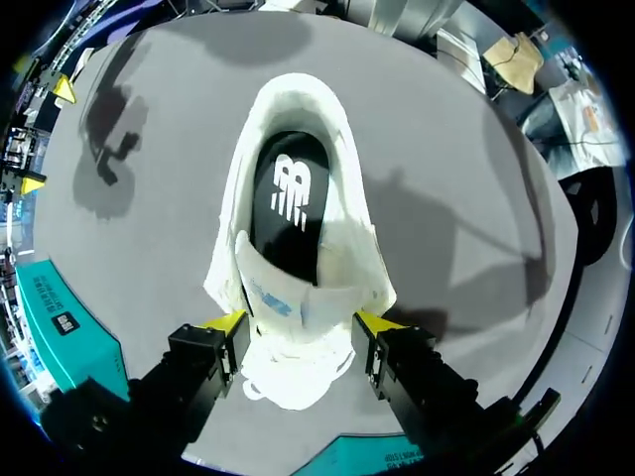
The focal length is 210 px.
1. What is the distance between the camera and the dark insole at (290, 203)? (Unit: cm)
16.5
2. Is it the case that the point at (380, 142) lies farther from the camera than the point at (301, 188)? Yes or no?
Yes.
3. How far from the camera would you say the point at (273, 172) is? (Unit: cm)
16.0
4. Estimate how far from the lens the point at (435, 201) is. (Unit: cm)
20.4
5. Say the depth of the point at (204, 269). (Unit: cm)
20.7
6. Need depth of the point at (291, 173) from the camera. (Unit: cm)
16.2
